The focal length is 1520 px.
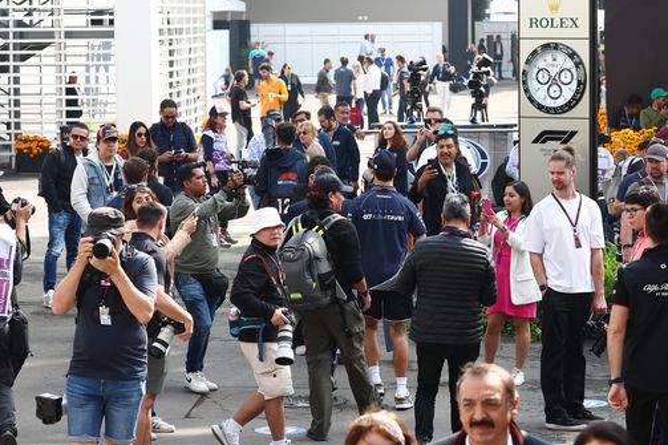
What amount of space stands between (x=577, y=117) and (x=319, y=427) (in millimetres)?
6216

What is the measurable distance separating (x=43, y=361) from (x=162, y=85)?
15.9 meters

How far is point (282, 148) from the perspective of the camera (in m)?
15.2

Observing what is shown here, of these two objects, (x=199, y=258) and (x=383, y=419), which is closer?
(x=383, y=419)

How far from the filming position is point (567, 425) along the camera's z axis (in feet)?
33.9

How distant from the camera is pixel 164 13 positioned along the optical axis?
1126 inches

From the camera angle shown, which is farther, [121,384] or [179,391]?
[179,391]

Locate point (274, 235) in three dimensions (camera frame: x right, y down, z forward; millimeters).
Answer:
(-383, 85, 9738)

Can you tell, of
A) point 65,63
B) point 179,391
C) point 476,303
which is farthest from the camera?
point 65,63

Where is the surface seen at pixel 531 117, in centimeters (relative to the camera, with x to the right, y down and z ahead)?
(202, -107, 1545)

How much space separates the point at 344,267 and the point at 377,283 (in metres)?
1.18

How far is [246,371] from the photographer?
40.9 ft

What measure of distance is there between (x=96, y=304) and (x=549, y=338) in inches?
147

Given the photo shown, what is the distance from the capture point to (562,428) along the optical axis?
1034 centimetres

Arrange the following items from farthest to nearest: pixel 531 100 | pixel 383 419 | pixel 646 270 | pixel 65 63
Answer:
pixel 65 63
pixel 531 100
pixel 646 270
pixel 383 419

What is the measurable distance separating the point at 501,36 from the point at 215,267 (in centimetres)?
5161

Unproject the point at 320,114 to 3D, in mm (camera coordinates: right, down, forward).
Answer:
(-152, -1231, 17374)

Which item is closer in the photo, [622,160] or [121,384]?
[121,384]

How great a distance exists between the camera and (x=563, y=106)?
15360mm

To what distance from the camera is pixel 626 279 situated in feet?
26.0

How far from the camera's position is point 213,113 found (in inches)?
736

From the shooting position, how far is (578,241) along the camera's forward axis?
10351 mm

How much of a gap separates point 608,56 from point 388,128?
10937mm
